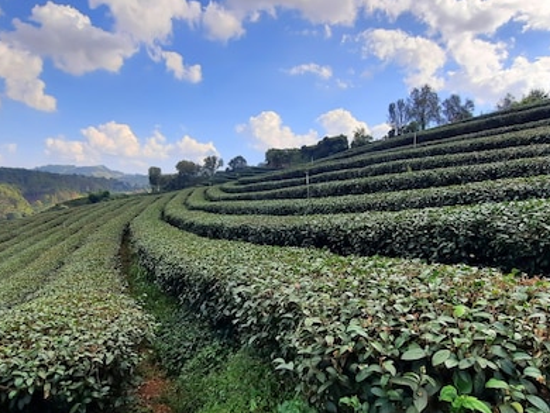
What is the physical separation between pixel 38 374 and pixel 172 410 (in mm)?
1743

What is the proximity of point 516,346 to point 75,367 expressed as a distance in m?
3.88

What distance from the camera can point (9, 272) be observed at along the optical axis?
45.2 ft

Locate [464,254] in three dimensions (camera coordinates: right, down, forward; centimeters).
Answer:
(318, 83, 605)

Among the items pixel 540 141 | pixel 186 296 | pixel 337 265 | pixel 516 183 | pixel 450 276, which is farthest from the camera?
pixel 540 141

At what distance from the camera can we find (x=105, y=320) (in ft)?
15.4

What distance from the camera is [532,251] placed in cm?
515

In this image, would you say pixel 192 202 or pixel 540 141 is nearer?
pixel 540 141

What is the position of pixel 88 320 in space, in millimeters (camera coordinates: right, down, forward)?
(-2448, 1513, 4645)

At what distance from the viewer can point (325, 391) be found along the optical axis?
256cm

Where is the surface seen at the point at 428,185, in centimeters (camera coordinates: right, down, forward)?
(662, -85, 1576)

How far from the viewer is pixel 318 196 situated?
66.2 ft

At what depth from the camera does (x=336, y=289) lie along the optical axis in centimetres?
361

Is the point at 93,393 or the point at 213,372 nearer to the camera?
the point at 93,393

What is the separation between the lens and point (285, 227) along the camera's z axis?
985 centimetres

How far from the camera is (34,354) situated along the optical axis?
363cm

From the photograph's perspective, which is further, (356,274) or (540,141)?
(540,141)

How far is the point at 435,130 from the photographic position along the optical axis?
32407mm

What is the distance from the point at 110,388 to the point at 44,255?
14172 mm

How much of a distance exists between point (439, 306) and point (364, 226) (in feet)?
17.0

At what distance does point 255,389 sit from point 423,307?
2.23 metres

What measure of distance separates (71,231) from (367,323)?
2536cm

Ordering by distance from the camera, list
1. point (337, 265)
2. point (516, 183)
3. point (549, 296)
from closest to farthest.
1. point (549, 296)
2. point (337, 265)
3. point (516, 183)
